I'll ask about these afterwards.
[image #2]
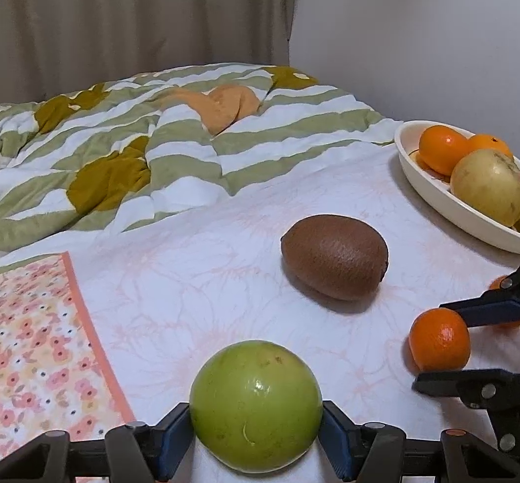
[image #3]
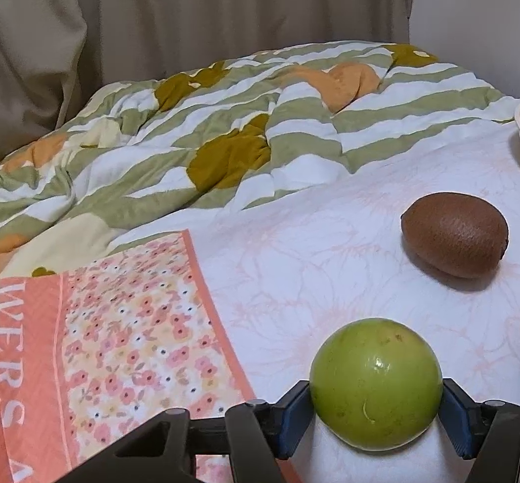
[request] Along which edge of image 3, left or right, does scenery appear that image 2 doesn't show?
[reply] left
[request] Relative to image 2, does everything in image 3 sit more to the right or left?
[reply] right
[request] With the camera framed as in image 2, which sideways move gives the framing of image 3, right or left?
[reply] left
